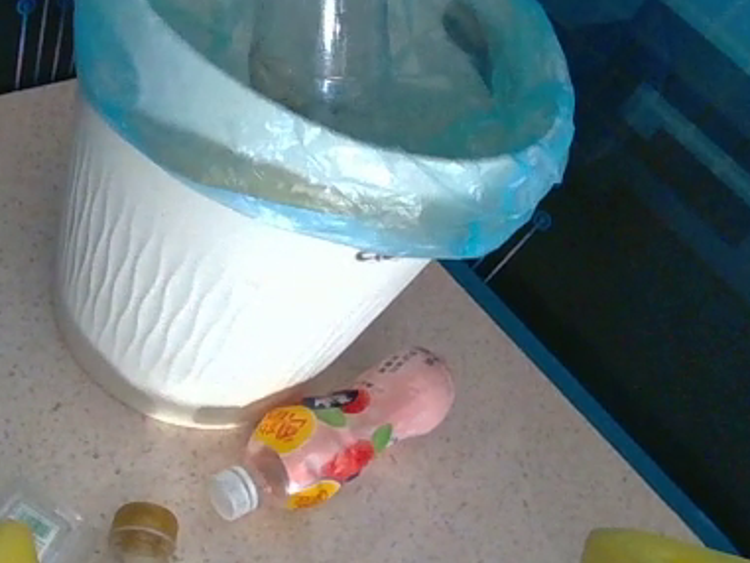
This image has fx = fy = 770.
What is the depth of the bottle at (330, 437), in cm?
51.3
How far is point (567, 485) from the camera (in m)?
0.647
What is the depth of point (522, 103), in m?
0.418
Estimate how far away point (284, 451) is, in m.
0.495
